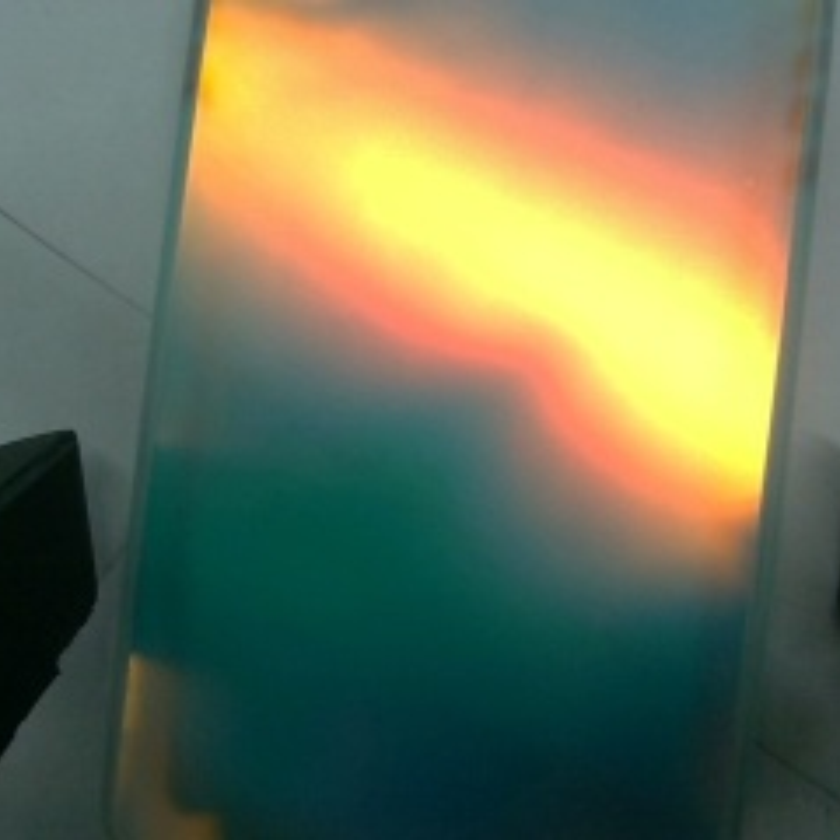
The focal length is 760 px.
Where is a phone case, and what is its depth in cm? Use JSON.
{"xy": [467, 421], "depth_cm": 8.7}
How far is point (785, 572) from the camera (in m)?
0.091
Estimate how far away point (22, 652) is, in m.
0.072
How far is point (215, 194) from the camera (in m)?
0.099
